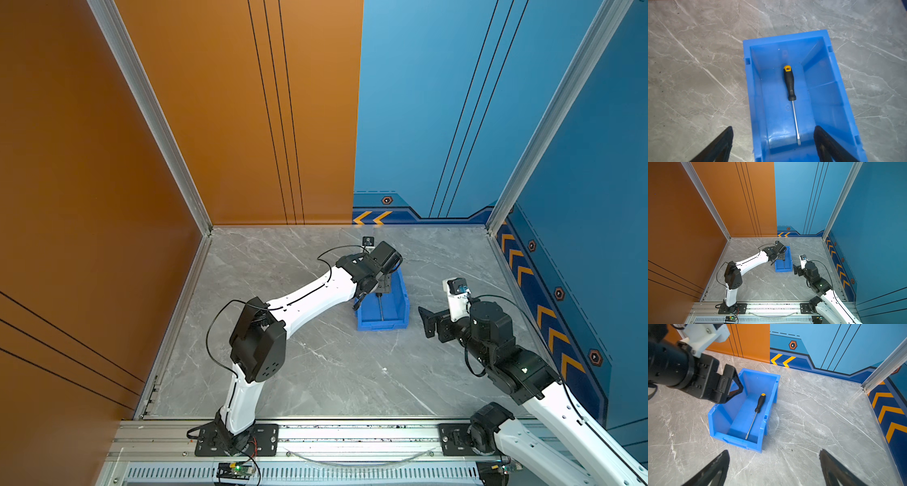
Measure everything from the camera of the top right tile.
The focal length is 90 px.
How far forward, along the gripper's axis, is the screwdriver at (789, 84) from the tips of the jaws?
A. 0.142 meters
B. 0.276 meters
A.
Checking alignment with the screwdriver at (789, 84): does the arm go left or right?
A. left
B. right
B.
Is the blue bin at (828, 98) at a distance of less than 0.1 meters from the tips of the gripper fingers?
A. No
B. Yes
A.
